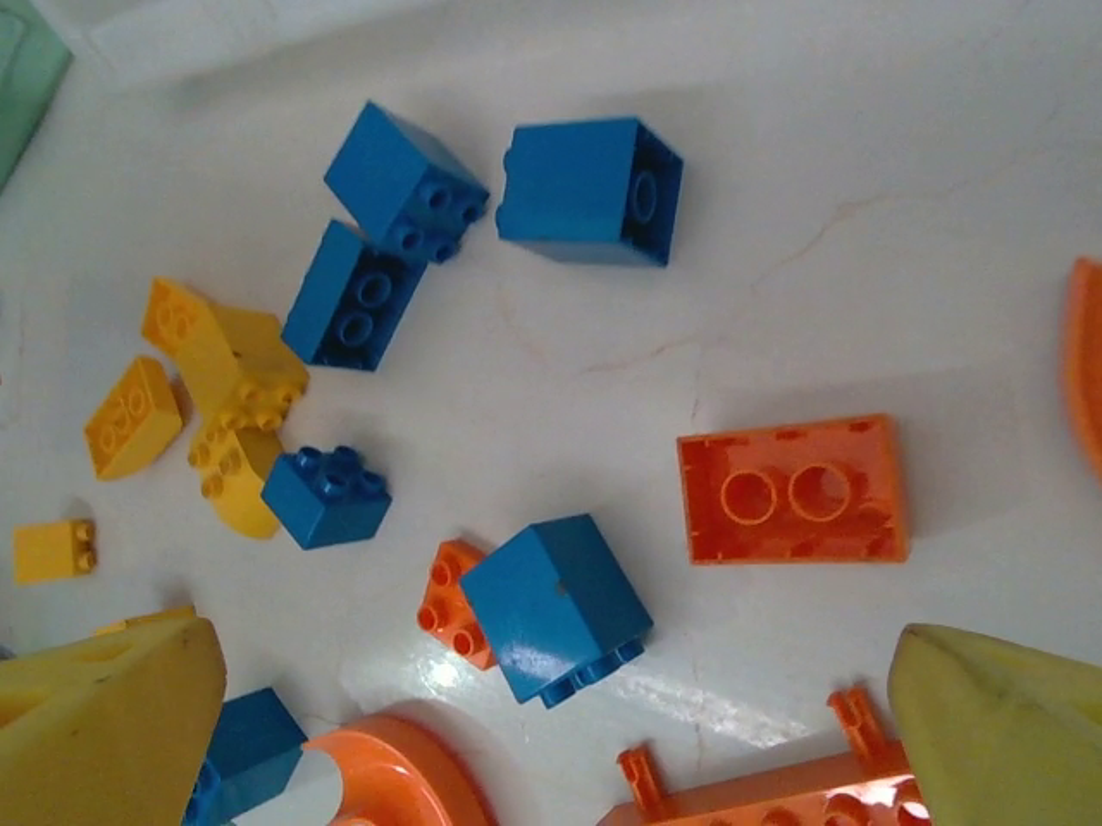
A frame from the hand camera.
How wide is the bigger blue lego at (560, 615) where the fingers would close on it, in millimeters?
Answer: About 42 mm
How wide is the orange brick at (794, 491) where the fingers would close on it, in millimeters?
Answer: About 31 mm
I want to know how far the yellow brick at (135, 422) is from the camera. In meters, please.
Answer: About 0.317 m
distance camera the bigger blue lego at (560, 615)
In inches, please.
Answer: About 6.9 in
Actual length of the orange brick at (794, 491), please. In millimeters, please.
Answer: About 47 mm
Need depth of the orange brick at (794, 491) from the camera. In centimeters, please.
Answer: About 15.3 cm
